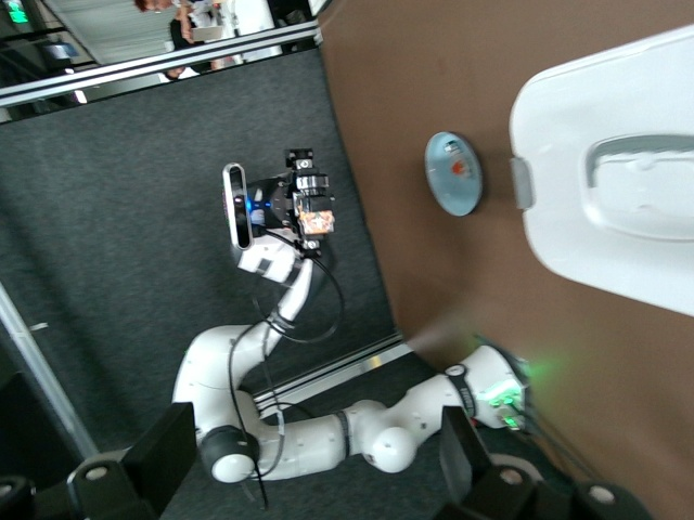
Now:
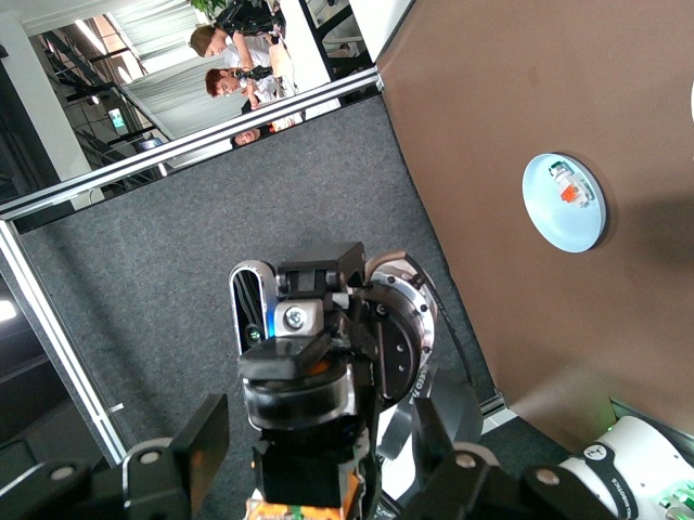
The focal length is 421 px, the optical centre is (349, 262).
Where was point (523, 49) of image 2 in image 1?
[436, 41]
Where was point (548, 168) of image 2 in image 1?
[445, 144]
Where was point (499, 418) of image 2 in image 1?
[396, 352]
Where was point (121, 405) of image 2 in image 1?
[44, 324]
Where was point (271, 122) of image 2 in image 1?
[208, 61]
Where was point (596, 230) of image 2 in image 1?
[474, 199]
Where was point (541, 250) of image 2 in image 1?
[437, 212]
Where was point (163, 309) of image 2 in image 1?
[88, 235]
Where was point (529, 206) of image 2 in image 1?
[429, 173]
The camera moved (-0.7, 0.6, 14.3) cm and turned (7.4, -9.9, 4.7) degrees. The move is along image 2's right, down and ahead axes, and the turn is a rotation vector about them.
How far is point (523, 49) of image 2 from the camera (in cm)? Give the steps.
Same point in image 1: (436, 41)
Lens distortion: small
Corrected for the turn = (436, 41) rotated by (-7.4, 9.9, -4.7) degrees = (491, 89)
Parallax in y = 89 - 49 = 40 px
Pixels from centre = 89 - 262 = -173 px
Depth = (focal length * move down - pixels from centre * move ahead) / parallax = (421 * 0.6 - (-173) * 14.3) / 40 = (252.6 - (-2473.9)) / 40 = 2726.5 / 40 = 68.2 cm
